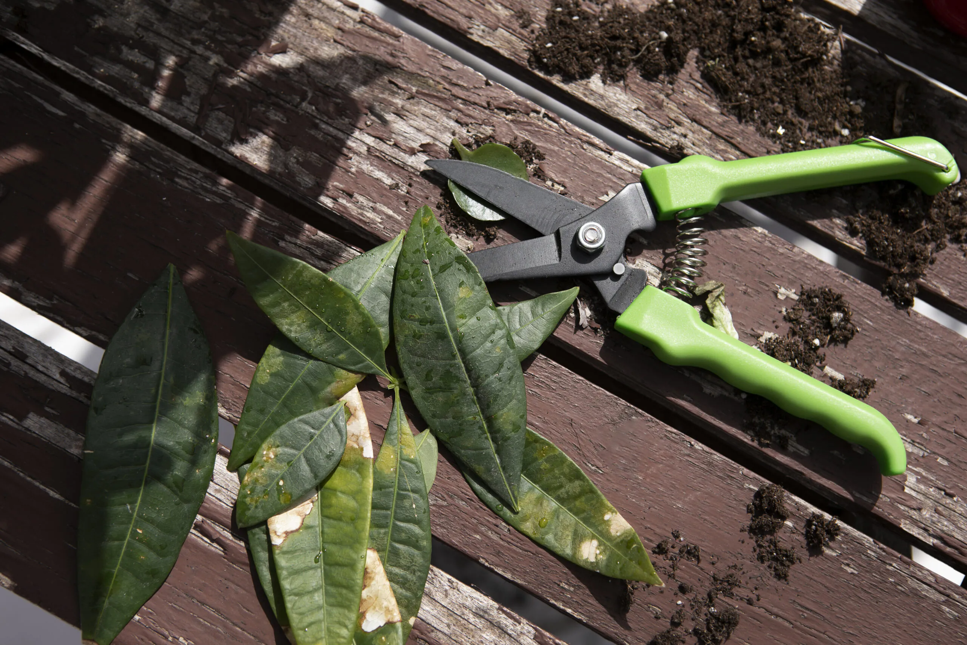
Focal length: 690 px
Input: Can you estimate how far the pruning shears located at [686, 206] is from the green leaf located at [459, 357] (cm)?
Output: 9.9 cm
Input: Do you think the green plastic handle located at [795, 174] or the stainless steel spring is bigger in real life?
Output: The green plastic handle
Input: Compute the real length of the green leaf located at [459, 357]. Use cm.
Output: 10.5 cm
